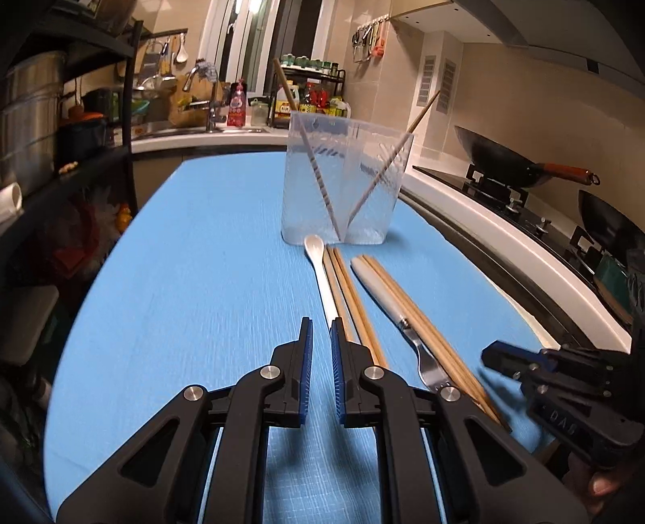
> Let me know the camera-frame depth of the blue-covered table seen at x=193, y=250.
10.0 inches
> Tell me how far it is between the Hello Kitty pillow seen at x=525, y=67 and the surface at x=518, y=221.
I'd need a view that shows the Hello Kitty pillow, and this one doesn't.
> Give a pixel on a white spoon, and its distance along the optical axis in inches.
x=320, y=274, 9.6 inches
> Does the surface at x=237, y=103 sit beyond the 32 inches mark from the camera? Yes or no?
Yes
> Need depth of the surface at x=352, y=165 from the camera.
10.5 inches
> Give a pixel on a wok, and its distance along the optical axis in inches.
x=508, y=161, 17.8 inches
